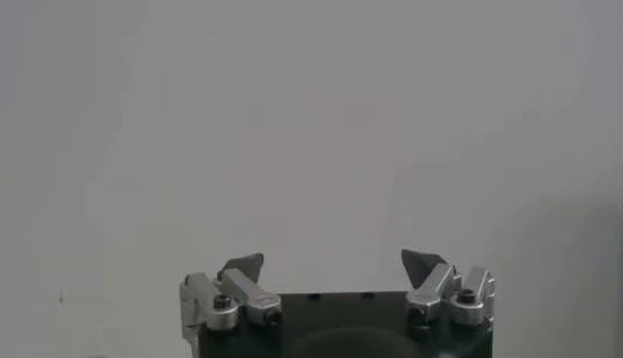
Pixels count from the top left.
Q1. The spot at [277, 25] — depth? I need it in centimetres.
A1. 51.8 centimetres

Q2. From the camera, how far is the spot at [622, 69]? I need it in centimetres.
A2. 57.0 centimetres

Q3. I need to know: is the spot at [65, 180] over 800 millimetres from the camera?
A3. No

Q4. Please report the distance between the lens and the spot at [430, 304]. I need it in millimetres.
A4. 149 millimetres

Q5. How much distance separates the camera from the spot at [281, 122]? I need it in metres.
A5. 0.513 metres

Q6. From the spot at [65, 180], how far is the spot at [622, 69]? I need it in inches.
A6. 32.4 inches

